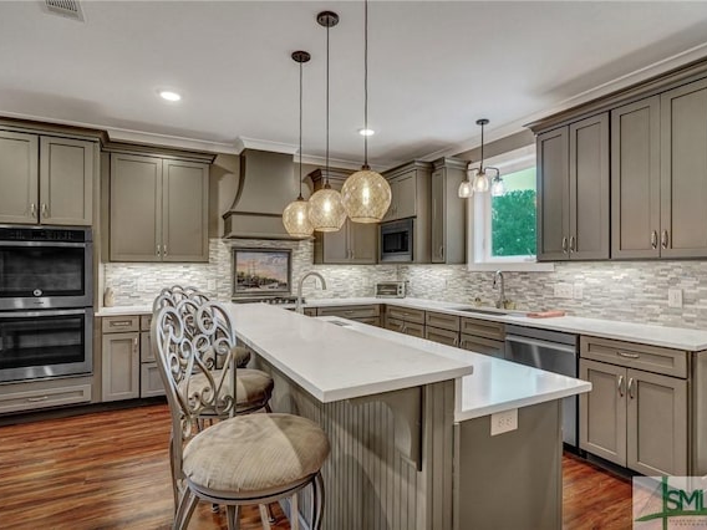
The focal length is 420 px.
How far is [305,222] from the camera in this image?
2.70 metres

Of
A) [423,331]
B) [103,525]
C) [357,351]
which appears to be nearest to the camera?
[357,351]

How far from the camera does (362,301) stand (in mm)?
5096

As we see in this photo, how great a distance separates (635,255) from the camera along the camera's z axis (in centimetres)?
277

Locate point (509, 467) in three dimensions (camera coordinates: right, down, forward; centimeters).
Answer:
(53, 69, 142)

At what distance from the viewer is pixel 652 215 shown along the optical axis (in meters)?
2.68

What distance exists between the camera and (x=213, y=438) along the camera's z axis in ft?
4.68

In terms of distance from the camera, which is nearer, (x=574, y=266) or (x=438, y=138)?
(x=574, y=266)

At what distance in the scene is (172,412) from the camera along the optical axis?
137 cm

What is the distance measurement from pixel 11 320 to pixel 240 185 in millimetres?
2376

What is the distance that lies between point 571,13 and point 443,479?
242 cm

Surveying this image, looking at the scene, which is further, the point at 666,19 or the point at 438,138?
the point at 438,138

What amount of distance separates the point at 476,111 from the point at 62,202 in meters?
3.74

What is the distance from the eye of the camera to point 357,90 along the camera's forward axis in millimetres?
3285

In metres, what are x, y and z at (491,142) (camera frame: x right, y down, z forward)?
(1.43, -1.28, 4.35)

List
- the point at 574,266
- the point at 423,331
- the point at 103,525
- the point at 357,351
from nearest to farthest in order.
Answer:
the point at 357,351
the point at 103,525
the point at 574,266
the point at 423,331

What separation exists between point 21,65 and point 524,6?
3254 millimetres

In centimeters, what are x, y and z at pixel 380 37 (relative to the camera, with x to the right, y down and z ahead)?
(16, -137, 253)

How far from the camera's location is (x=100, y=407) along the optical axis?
3941 mm

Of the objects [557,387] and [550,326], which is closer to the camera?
[557,387]

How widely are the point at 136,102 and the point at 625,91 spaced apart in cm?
373

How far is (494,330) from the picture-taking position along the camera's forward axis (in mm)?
3481

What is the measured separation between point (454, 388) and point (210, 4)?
226cm
